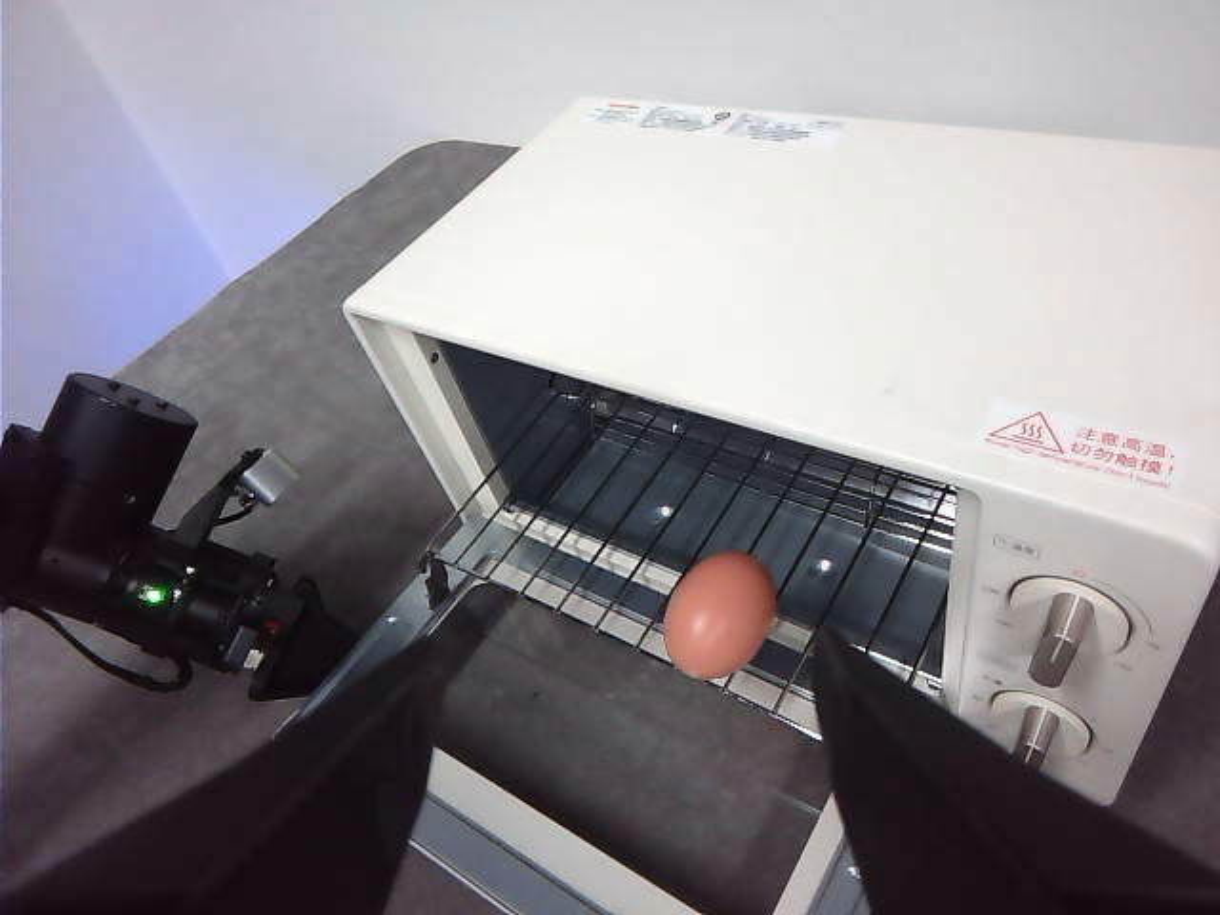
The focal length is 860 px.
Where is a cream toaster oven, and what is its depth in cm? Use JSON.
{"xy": [801, 248], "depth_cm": 35.9}
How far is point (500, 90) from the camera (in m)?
0.857
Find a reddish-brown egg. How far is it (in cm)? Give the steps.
Position in the image: (721, 614)
Opposite edges: (682, 669), (755, 560)
Apparent span = √((755 − 682)² + (669 − 560)²) = 131 px
True span ≈ 5.9 cm
Depth = focal length × true span / apparent span = 860 × 5.9 / 131 = 38.7 cm
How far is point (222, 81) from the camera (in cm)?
102.4
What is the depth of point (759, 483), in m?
0.520
